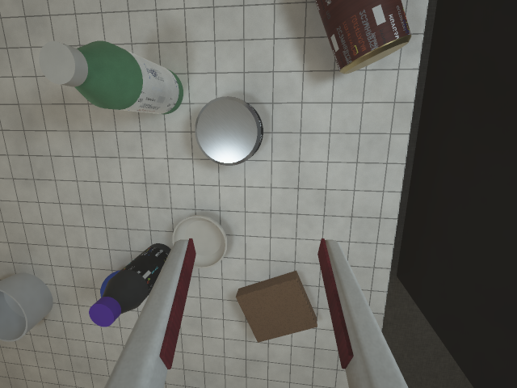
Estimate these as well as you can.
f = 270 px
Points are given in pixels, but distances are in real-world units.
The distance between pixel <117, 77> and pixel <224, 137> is 132 mm.
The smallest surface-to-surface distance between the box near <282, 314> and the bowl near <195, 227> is 58 mm.
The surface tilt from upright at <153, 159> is 90°.
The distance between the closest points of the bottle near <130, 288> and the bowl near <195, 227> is 18 mm.
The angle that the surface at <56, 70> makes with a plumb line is 90°.
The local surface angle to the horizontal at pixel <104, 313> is 0°.
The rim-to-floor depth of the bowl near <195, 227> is 16 mm.
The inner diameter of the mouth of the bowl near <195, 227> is 78 mm.
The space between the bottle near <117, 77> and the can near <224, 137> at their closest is 38 mm.
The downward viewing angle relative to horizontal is 74°.
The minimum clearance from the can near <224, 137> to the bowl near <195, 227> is 81 mm.
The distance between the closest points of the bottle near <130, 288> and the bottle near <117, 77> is 197 mm.
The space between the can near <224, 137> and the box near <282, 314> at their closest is 181 mm.
